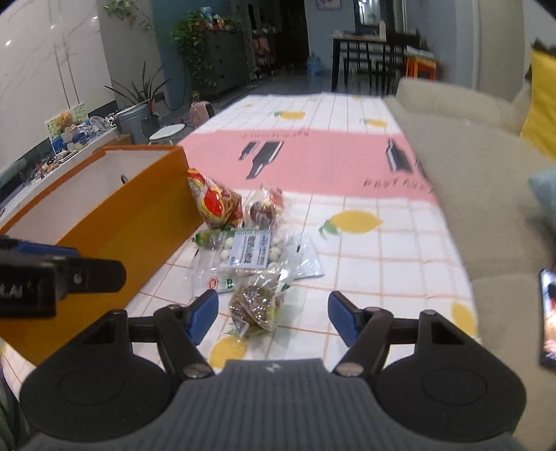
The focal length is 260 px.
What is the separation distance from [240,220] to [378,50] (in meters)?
3.671

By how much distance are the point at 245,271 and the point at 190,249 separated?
10.9 centimetres

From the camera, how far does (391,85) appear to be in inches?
116.66

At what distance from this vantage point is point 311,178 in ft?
1.378

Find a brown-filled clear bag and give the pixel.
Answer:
[259,301]

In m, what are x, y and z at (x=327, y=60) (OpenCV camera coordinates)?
(0.964, -3.207, 3.979)

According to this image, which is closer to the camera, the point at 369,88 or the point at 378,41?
the point at 378,41

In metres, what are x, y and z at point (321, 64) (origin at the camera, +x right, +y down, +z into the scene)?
(0.873, -3.154, 4.051)

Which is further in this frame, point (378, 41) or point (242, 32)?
point (242, 32)

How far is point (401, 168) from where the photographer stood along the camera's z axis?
412 mm

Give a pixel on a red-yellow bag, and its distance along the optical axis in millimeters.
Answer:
[215,205], 282 millimeters

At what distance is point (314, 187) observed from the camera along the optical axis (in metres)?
0.397

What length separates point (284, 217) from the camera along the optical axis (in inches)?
13.76

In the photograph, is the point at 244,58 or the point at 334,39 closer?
the point at 334,39

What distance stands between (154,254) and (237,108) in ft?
2.401

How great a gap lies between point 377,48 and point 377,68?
12.82 inches

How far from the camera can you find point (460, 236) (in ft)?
0.953

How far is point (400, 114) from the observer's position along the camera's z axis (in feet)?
2.330

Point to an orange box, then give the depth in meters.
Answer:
[115,222], 0.227 meters

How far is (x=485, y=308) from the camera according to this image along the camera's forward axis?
21.1 cm
